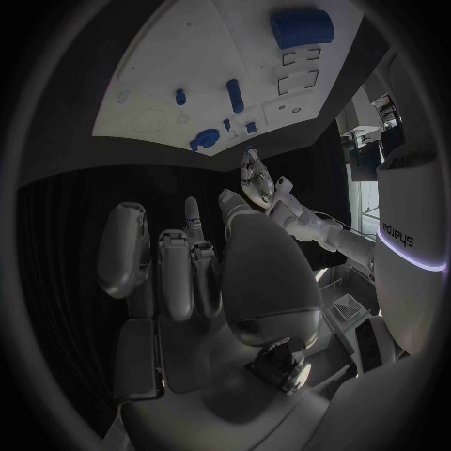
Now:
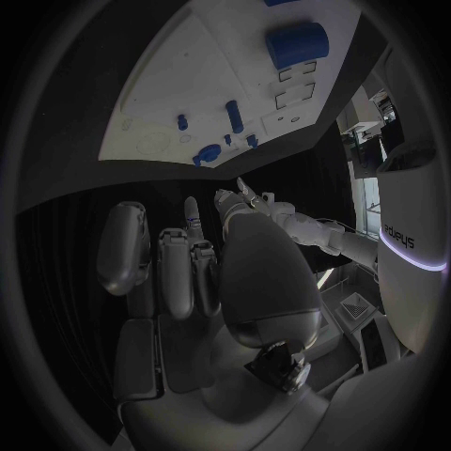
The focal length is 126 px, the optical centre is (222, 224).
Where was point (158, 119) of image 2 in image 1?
[155, 92]
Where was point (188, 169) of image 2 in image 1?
[185, 155]
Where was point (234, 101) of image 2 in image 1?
[235, 81]
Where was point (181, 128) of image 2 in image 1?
[179, 102]
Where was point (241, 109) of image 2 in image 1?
[242, 90]
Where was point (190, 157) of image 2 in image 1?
[187, 141]
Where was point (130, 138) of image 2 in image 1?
[125, 113]
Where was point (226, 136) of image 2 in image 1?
[226, 121]
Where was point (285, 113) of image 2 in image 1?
[286, 101]
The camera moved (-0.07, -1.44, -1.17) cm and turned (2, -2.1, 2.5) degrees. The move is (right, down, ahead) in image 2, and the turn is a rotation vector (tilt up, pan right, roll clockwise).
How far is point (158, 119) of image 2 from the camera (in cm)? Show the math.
In image 1: (155, 92)
Lens distortion: too large to triangulate
Depth by eye ≈ 13.0 cm
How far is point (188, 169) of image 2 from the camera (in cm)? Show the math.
In image 1: (185, 155)
Lens distortion: too large to triangulate
Depth by eye ≈ 41.4 cm
